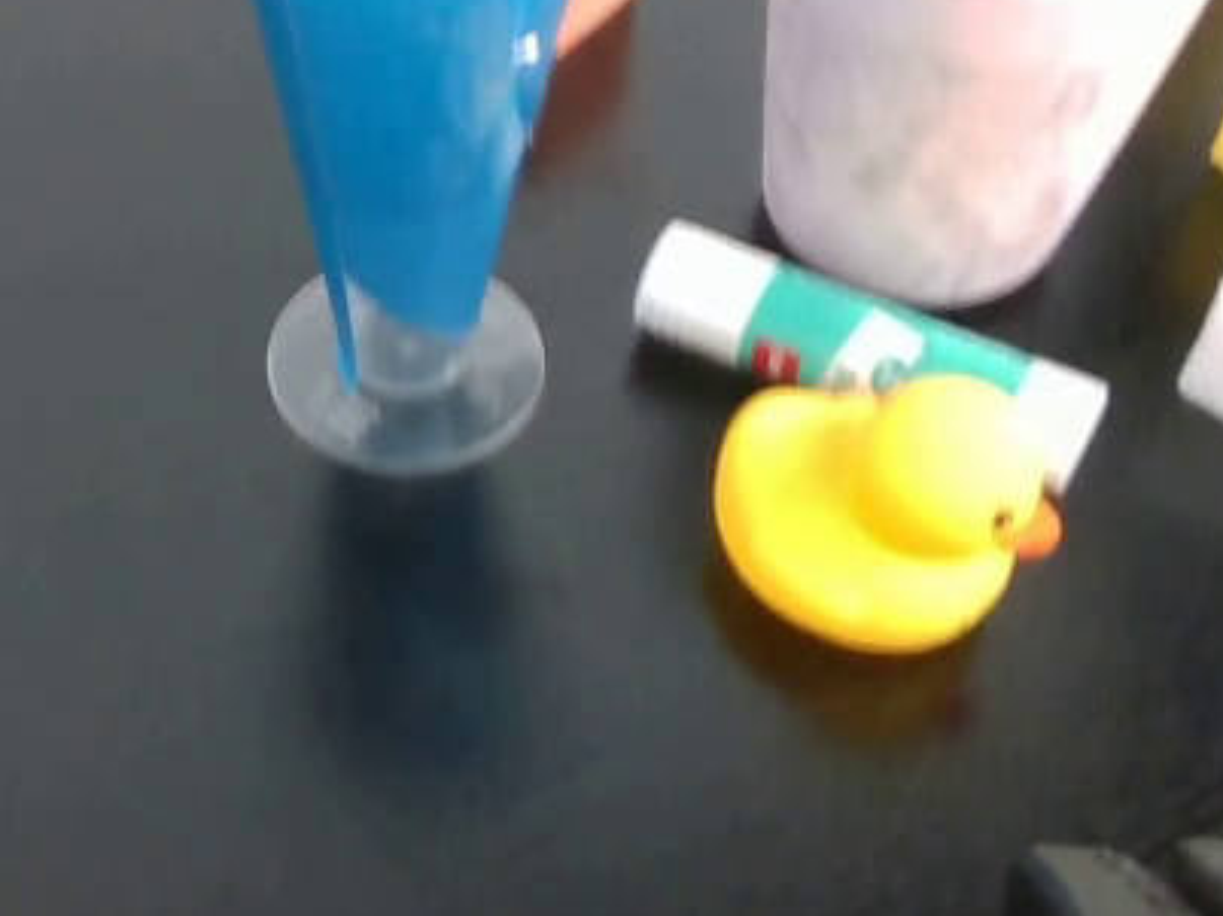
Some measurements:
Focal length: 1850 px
1. Grasp planning: width of the rubber duck, in cm?
5.2
2. Looking at this photo, what's the depth of the rubber duck, in cm?
28.8
3. Work out how far the glue stick is from the camera's viewpoint. Use cm.
32.4
